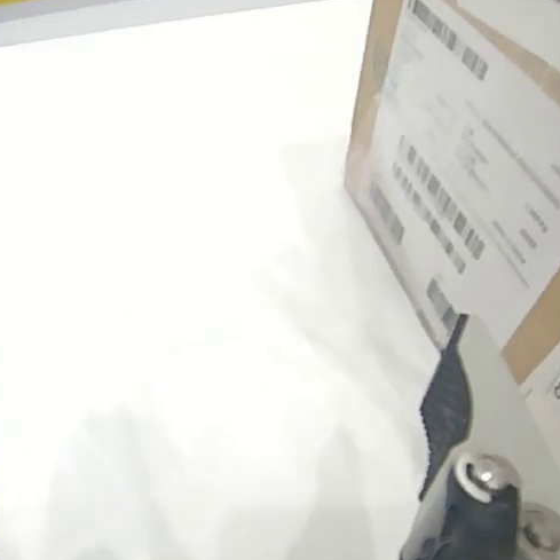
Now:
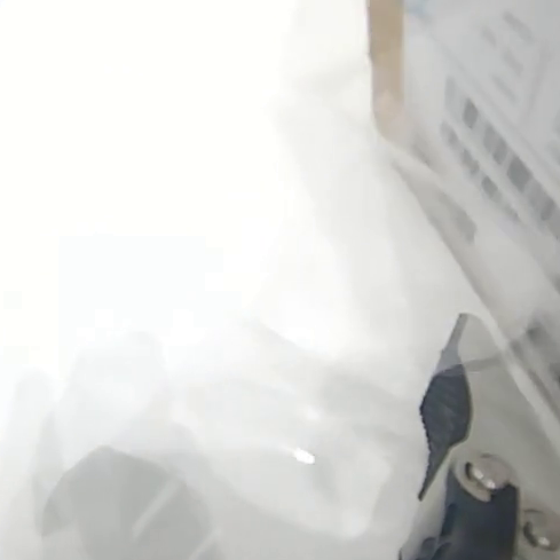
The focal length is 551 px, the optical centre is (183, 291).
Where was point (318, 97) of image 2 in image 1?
[307, 154]
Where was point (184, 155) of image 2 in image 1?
[209, 171]
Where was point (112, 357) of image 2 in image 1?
[145, 286]
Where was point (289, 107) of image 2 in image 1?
[286, 155]
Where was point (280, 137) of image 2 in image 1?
[278, 172]
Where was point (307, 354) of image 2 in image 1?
[285, 300]
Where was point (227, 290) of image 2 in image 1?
[233, 256]
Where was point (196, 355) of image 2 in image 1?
[208, 292]
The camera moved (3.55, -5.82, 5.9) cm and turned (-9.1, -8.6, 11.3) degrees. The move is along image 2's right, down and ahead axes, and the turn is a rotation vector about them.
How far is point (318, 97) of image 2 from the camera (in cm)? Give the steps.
Match in image 1: (307, 154)
Lens distortion: small
Without the rotation = (307, 154) rotated by (9.1, 8.6, -11.3) degrees = (365, 15)
Disparity in y = 15 − 97 = -82 px
Pixels from centre = 15 − 291 = -276 px
Depth = (focal length × move down − pixels from centre × move ahead) ÷ disparity = (551 × (-5.82) − (-276) × 5.9) ÷ (-82) = (-3206.82 − (-1628.4)) ÷ (-82) = -1578.42 ÷ (-82) = 19.2 cm
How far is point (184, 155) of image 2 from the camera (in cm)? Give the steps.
Match in image 1: (209, 171)
Lens distortion: small
Without the rotation = (209, 171) rotated by (9.1, 8.6, -11.3) degrees = (261, 61)
Disparity in y = 61 − 155 = -94 px
Pixels from centre = 61 − 291 = -230 px
Depth = (focal length × move down − pixels from centre × move ahead) ÷ disparity = (551 × (-5.82) − (-230) × 5.9) ÷ (-94) = (-3206.82 − (-1357)) ÷ (-94) = -1849.82 ÷ (-94) = 19.7 cm
